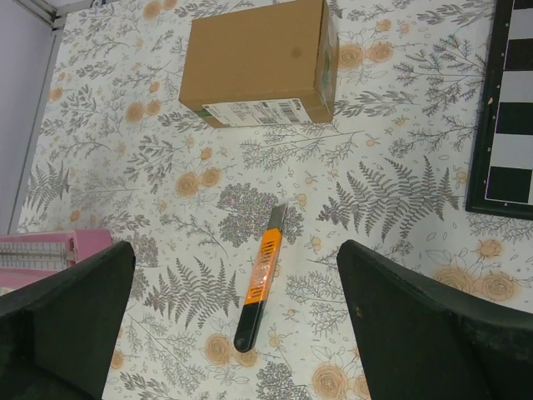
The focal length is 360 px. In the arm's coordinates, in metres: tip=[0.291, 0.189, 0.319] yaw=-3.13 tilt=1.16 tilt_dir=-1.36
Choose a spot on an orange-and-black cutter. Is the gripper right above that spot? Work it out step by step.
Orange-and-black cutter: at (266, 258)
Where the gripper would land: (349, 276)
Offset right in the picture ≈ -0.097 m
Offset up in the picture ≈ 0.023 m
Picture right, in the arm's axes = (cos(yaw), sin(yaw)) = (cos(-3.13), sin(-3.13)) = (-1.000, -0.012)
Picture up, in the arm's axes = (-sin(yaw), cos(yaw)) = (0.012, -1.000)
Move = offset right × picture right + offset up × picture up = -0.097 × (-1.000, -0.012) + 0.023 × (0.012, -1.000) = (0.097, -0.022) m
Goal = tip + move = (0.291, 0.189) + (0.097, -0.022) = (0.388, 0.167) m
Distance to move = √(0.097² + (-0.022)²) = 0.099 m
Lined up (within 0.02 m)? 0.099 ≥ 0.02, so no
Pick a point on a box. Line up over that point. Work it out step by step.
Box: at (259, 75)
Where the gripper would land: (349, 276)
Offset right in the picture ≈ -0.069 m
Offset up in the picture ≈ 0.228 m
Picture right, in the arm's axes = (cos(yaw), sin(yaw)) = (cos(-3.13), sin(-3.13)) = (-1.000, -0.012)
Picture up, in the arm's axes = (-sin(yaw), cos(yaw)) = (0.012, -1.000)
Move = offset right × picture right + offset up × picture up = -0.069 × (-1.000, -0.012) + 0.228 × (0.012, -1.000) = (0.072, -0.227) m
Goal = tip + move = (0.291, 0.189) + (0.072, -0.227) = (0.363, -0.038) m
Distance to move = √(0.072² + (-0.227)²) = 0.238 m
Lined up before the move (within 0.02 m)? 0.238 ≥ 0.02, so no
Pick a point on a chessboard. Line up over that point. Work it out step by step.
Chessboard: at (529, 158)
Where the gripper would land: (349, 276)
Offset right in the picture ≈ 0.187 m
Offset up in the picture ≈ 0.111 m
Picture right, in the arm's axes = (cos(yaw), sin(yaw)) = (cos(-3.13), sin(-3.13)) = (-1.000, -0.012)
Picture up, in the arm's axes = (-sin(yaw), cos(yaw)) = (0.012, -1.000)
Move = offset right × picture right + offset up × picture up = 0.187 × (-1.000, -0.012) + 0.111 × (0.012, -1.000) = (-0.186, -0.113) m
Goal = tip + move = (0.291, 0.189) + (-0.186, -0.113) = (0.105, 0.076) m
Distance to move = √((-0.186)² + (-0.113)²) = 0.218 m
Lined up before the move (within 0.02 m)? 0.218 ≥ 0.02, so no
